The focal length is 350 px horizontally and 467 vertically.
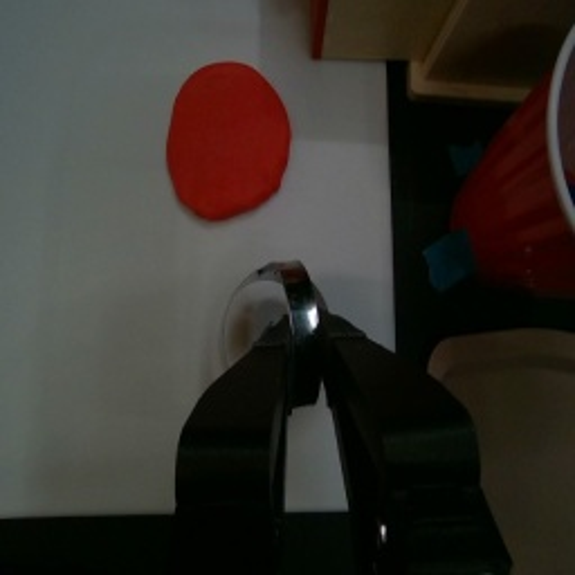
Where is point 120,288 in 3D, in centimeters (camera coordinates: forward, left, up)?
(22.4, 10.6, 0.0)

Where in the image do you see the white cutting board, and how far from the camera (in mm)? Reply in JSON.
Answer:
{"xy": [90, 340], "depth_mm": 219}

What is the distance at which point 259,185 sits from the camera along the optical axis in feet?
0.74

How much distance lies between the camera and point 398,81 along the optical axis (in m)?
0.25

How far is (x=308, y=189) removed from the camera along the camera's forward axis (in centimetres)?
23.6

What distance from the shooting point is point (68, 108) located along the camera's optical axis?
0.24m

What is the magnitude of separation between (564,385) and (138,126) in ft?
1.03

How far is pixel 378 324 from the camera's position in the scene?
0.751 feet

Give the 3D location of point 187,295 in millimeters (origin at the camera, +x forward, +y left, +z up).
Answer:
(225, 63, -3)

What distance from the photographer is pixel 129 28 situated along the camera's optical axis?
244 mm

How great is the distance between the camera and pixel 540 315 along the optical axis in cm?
23.6

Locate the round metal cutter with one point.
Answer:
(279, 288)

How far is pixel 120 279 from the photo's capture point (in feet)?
0.74

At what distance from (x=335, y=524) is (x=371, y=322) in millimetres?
97

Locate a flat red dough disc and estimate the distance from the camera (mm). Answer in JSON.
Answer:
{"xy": [227, 140], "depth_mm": 226}

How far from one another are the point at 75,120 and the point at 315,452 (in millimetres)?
229
